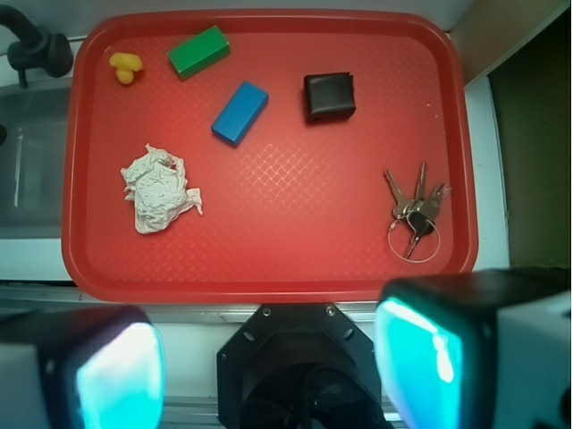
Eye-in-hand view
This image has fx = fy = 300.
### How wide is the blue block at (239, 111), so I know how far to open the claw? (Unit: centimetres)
Best guess: 3 centimetres.

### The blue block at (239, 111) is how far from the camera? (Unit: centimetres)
It's 29 centimetres away.

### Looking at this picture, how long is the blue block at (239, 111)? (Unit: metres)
Estimated 0.06 metres.

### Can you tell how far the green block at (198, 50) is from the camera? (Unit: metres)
Looks like 0.29 metres.

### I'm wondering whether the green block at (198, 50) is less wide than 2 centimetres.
No.

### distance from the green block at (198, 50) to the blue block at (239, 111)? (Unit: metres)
Roughly 0.08 metres.

